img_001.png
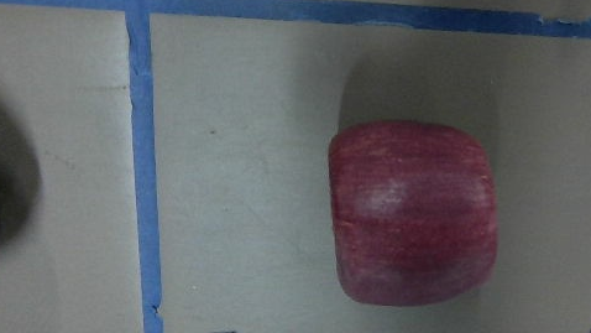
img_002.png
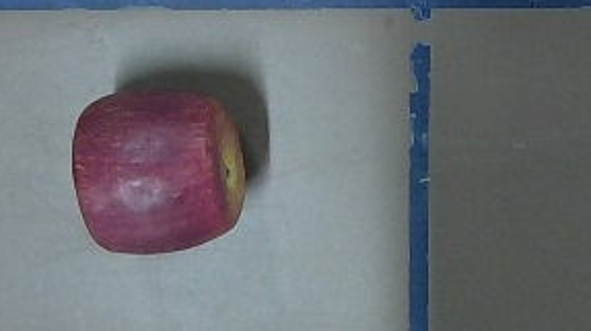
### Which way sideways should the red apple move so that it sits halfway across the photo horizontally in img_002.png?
right

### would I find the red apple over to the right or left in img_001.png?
right

